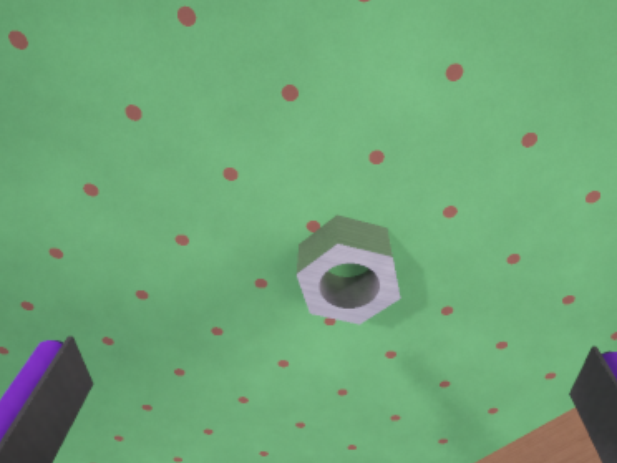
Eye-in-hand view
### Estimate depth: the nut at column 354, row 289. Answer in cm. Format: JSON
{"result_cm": 20.3}

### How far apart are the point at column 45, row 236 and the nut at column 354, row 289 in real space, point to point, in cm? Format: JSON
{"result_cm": 13.4}

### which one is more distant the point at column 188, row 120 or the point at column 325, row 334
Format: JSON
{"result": "point at column 325, row 334"}

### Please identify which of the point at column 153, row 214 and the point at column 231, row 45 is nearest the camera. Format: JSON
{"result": "point at column 231, row 45"}

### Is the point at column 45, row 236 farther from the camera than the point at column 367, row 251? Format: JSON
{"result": true}

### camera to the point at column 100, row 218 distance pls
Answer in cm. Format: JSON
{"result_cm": 19.6}

